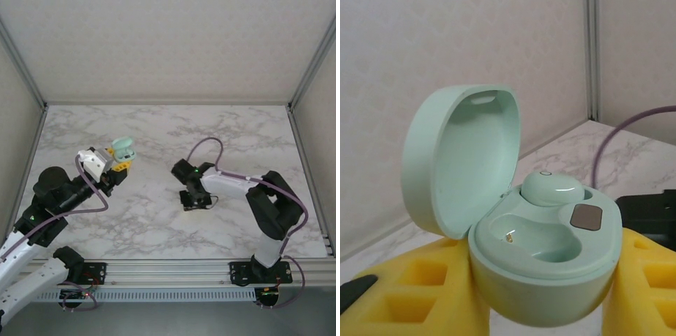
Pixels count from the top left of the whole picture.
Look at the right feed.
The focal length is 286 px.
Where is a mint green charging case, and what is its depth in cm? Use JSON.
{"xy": [544, 278], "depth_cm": 5.8}
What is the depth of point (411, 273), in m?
0.066
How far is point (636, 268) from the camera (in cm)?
6.5
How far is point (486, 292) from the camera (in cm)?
6.6
